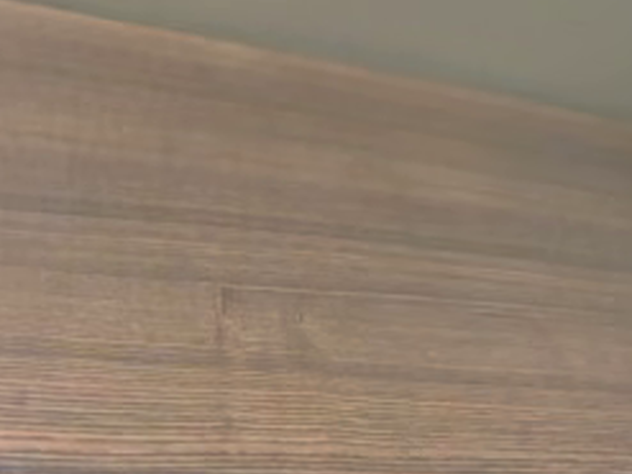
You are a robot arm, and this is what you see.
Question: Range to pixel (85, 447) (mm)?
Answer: 305 mm

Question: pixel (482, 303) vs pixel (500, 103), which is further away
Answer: Pixel (500, 103)

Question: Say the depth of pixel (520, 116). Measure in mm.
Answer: 661 mm

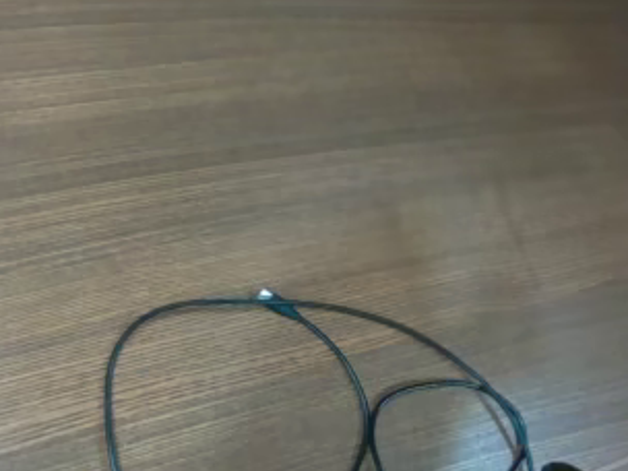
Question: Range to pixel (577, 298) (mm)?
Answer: 545 mm

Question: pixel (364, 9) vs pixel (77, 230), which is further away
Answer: Pixel (364, 9)

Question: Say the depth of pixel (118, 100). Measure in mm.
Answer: 470 mm

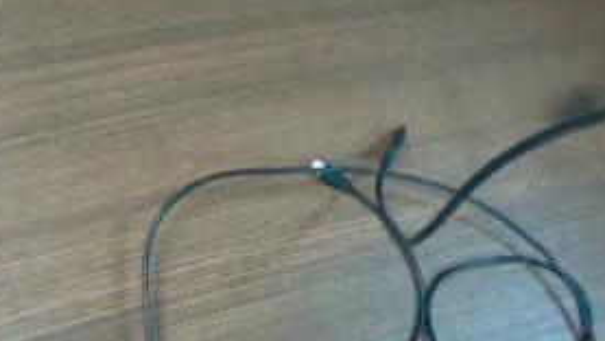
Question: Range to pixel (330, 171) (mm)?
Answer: 448 mm

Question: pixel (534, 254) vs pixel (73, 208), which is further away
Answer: Pixel (534, 254)

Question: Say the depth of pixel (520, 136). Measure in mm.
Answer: 504 mm

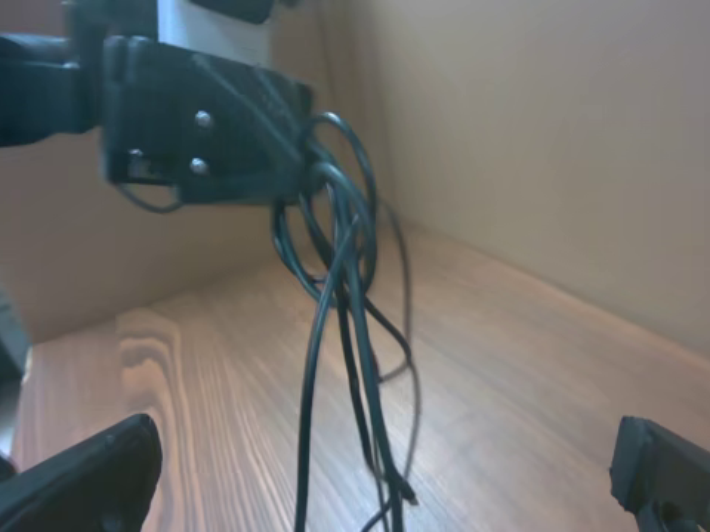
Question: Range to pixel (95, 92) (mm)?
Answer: 280 mm

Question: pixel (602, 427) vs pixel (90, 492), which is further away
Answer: Pixel (602, 427)

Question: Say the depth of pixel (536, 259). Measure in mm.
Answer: 796 mm

